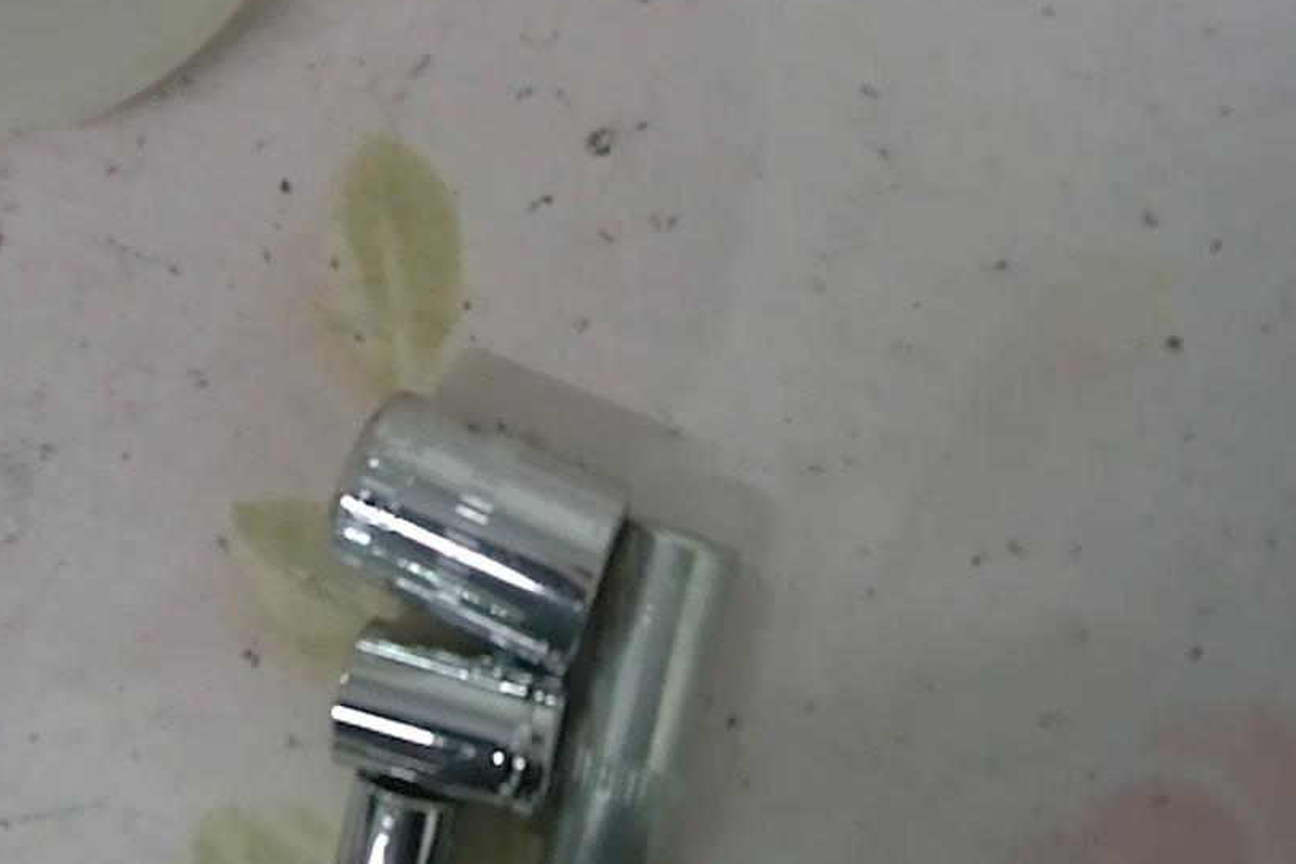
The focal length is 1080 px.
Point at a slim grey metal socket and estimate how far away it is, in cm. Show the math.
Position in the image: (640, 695)
Edges: (556, 778), (670, 810)
Span in pixels = sqrt((670 - 556)^2 + (810 - 778)^2) = 118 px
True span: about 1.1 cm
Distance from the camera = focal length * true span / span in pixels = 1080 * 1.1 / 118 = 10.1 cm
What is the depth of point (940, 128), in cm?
11.0
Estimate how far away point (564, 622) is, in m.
0.097
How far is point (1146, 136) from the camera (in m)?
0.108
